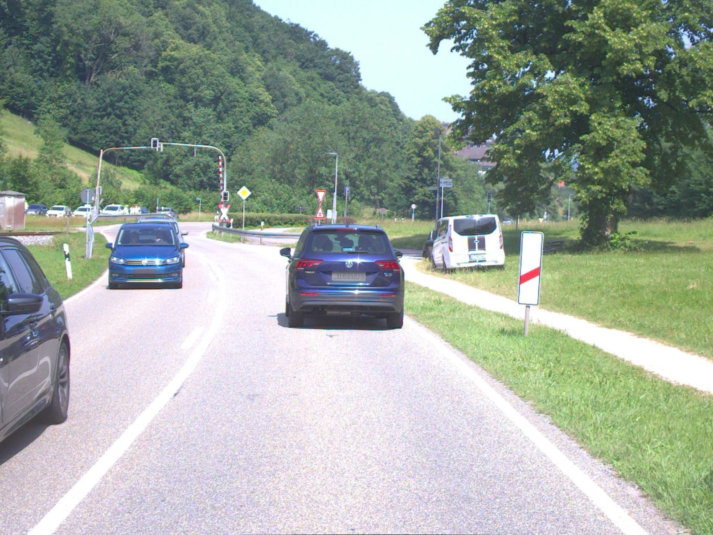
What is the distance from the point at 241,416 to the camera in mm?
12704

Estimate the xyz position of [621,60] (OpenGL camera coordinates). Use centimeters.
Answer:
(1005, 778, -5767)

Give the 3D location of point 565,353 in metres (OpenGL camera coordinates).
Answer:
(2.60, -1.06, -18.96)

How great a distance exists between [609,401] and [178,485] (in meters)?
5.18

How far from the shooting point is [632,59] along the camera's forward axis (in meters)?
57.7

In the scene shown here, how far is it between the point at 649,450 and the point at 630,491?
1378mm

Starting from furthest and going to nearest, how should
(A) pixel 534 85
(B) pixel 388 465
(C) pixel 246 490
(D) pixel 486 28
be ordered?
1. (D) pixel 486 28
2. (A) pixel 534 85
3. (B) pixel 388 465
4. (C) pixel 246 490

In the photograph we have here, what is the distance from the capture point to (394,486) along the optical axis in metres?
9.29

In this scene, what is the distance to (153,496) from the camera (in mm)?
8906

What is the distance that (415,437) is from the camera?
37.8ft

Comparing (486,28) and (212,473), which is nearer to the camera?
(212,473)

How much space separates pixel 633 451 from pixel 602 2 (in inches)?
2028

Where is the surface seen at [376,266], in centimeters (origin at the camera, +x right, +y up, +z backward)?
(29, 1, -2271)

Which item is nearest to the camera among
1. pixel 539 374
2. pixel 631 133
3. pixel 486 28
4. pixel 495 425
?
pixel 495 425

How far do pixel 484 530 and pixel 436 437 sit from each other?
3.60m

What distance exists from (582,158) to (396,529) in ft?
171

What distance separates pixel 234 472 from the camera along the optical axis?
985 cm

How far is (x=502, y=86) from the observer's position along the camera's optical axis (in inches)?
2393

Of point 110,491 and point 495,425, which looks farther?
point 495,425

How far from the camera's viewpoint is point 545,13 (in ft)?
209

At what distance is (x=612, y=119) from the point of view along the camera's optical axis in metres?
57.5

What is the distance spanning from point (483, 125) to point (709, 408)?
50.8 m
